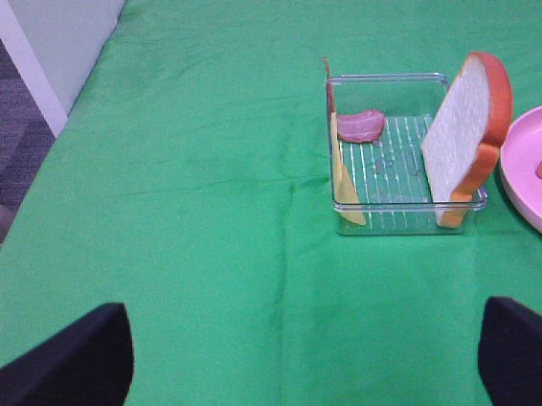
the bread slice near [466, 133] distance from fingertips = 323 mm
